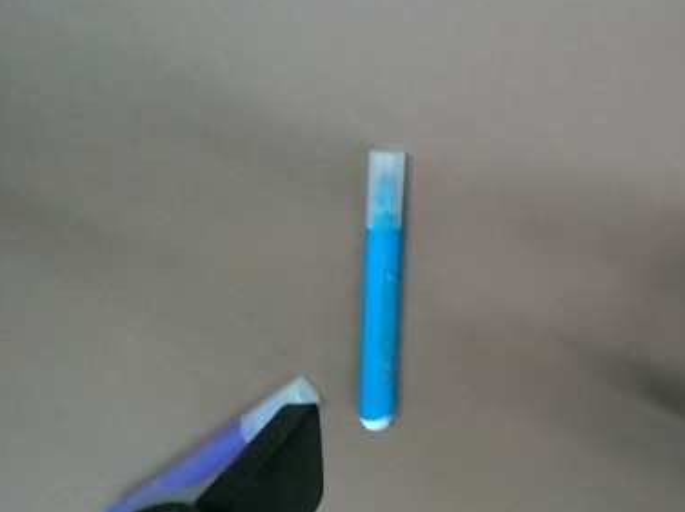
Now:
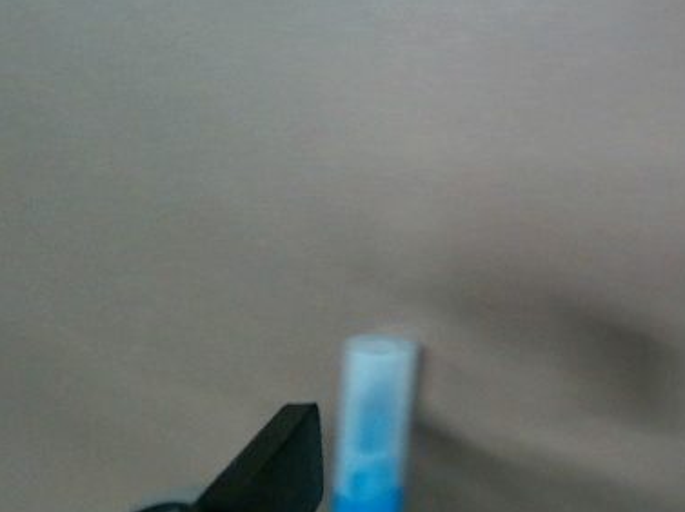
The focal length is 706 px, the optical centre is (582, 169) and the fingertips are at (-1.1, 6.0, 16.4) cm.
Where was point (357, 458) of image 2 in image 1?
[375, 209]
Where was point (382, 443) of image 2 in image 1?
[389, 202]
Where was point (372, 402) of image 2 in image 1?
[382, 180]
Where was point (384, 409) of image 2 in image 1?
[389, 185]
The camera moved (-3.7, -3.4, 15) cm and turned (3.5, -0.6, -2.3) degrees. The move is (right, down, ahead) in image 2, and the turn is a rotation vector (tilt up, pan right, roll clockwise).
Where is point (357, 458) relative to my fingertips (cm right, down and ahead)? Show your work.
In image 1: (375, 209)
Lens distortion: small
Without the rotation = (375, 209) rotated by (-3.5, 0.6, 2.3) degrees = (380, 244)
Shift in y = 244 - 458 = -214 px
Pixels from centre = 244 - 169 = 75 px
Depth = (focal length * move down - pixels from centre * move ahead) / shift = (706 * (-3.4) - 75 * 15) / (-214) = (-2400.4 - 1125) / (-214) = -3525.4 / (-214) = 16.5 cm
Right of the camera = (x - centre x) * depth / focal length = (357 - 582) * 16.5 / 706 = -5.3 cm
Down from the camera = (y - centre y) * depth / focal length = (458 - 169) * 16.5 / 706 = 6.8 cm
Offset = (right, down, depth) - fingertips = (-5.3, 6.8, 16.5) - (-1.1, 6.0, 16.4) = (-4.2, 0.8, 0.1) cm
Between the fingers? maybe
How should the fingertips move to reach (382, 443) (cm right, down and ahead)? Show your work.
In image 1: (389, 202)
Lens distortion: small
Without the rotation = (389, 202) rotated by (-3.5, 0.6, 2.3) degrees = (394, 238)
Shift in y = 238 - 443 = -205 px
Pixels from centre = 238 - 169 = 69 px
Depth = (focal length * move down - pixels from centre * move ahead) / shift = (706 * (-3.4) - 69 * 15) / (-205) = (-2400.4 - 1035) / (-205) = -3435.4 / (-205) = 16.8 cm
Right of the camera = (x - centre x) * depth / focal length = (382 - 582) * 16.8 / 706 = -4.8 cm
Down from the camera = (y - centre y) * depth / focal length = (443 - 169) * 16.8 / 706 = 6.5 cm
Offset = (right, down, depth) - fingertips = (-4.8, 6.5, 16.8) - (-1.1, 6.0, 16.4) = (-3.7, 0.5, 0.4) cm
Between the fingers? maybe
